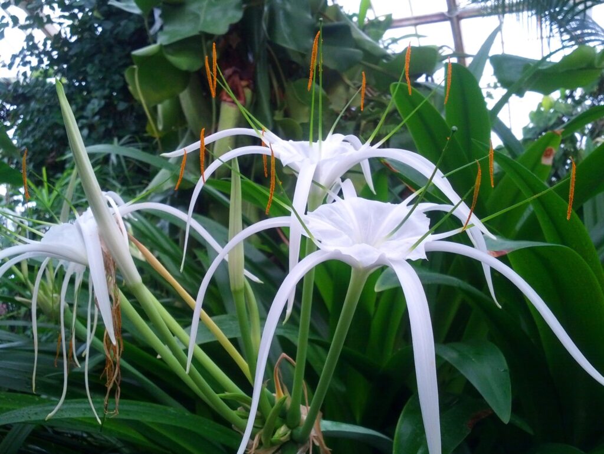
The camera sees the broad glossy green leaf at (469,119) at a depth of 28.2 inches.
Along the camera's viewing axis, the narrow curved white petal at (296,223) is 15.1 inches out.
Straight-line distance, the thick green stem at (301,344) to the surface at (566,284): 8.6 inches.
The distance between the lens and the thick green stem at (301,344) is 16.8 inches.
